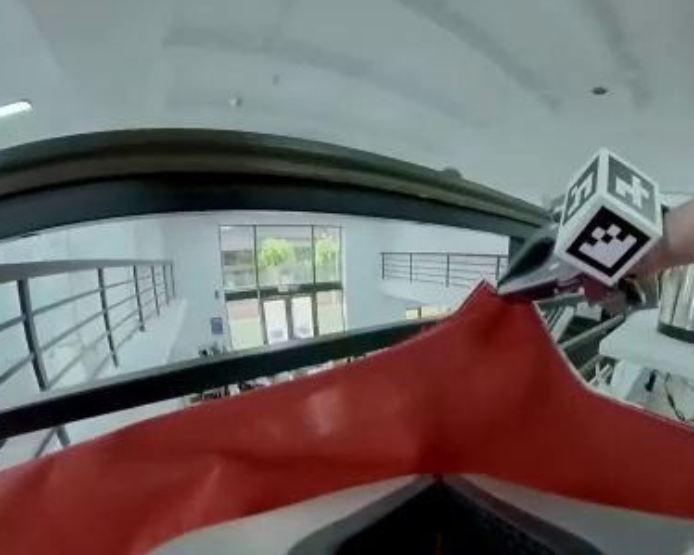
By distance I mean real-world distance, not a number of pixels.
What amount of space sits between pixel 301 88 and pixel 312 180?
182.01 inches

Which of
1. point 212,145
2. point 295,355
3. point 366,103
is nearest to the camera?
point 212,145

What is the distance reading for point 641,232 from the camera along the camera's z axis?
0.468ft

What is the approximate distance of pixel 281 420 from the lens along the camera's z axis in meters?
0.14

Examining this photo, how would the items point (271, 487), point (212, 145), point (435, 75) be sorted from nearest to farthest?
point (271, 487)
point (212, 145)
point (435, 75)

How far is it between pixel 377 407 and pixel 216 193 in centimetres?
24.4

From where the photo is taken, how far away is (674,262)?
0.15m

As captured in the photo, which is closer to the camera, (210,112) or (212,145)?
(212,145)

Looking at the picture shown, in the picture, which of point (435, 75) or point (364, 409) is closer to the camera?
point (364, 409)

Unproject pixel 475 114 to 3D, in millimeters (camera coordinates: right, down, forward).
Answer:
(2041, -2964, 4377)

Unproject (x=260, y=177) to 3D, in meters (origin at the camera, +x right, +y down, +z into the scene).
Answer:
(-0.086, -0.098, 0.284)

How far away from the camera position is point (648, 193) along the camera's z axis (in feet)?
0.48

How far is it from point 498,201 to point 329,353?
37.7cm

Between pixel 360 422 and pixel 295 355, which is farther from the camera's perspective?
pixel 295 355

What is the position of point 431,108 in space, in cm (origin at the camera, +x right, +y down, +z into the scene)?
(125.2, -291.5, 442.7)

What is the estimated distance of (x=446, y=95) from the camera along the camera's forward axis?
4.06m

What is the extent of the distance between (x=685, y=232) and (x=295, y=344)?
43.3 centimetres

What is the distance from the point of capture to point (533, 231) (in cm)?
51.4

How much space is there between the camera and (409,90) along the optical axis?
4033 millimetres

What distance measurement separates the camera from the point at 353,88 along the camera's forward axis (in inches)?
159.33

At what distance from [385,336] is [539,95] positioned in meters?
5.22

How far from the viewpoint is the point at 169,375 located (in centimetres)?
28.0

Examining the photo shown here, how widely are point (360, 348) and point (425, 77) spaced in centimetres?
460.5
